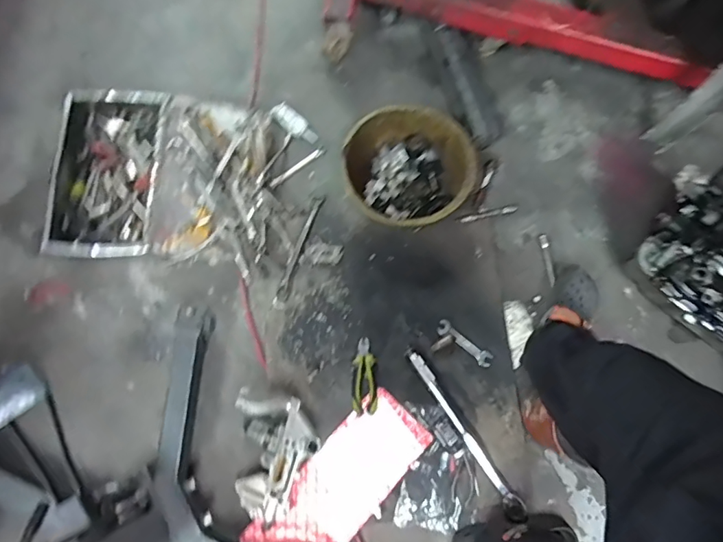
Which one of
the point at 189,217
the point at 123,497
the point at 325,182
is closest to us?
the point at 123,497

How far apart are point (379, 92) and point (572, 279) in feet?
2.418

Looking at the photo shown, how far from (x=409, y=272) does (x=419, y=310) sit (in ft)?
0.329

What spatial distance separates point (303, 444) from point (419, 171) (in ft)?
2.402

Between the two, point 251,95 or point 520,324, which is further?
point 251,95

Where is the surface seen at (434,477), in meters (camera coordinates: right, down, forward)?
(0.174, 0.485, 1.128)

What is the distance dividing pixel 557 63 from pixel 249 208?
3.079ft

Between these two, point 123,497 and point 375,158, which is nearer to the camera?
point 123,497

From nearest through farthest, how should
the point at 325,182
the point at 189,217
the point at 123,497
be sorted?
the point at 123,497 → the point at 189,217 → the point at 325,182

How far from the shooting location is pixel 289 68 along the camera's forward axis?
138.3cm

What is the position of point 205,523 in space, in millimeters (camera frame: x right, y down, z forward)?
(-327, 537, 1065)

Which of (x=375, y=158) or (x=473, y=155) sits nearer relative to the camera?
(x=473, y=155)

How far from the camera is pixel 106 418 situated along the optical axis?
1.201 metres

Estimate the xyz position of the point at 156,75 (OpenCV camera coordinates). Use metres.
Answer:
(-0.603, -0.579, 1.498)

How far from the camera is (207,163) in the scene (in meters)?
1.223

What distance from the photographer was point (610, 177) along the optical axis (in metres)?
1.302

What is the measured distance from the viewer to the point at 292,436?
1.079 m

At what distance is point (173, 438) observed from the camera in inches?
43.18

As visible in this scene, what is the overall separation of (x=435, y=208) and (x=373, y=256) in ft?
0.653

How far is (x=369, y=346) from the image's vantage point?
1.191m

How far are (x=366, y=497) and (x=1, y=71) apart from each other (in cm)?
138.9

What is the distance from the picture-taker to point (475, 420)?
114.3 cm

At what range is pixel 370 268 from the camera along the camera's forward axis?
4.003ft
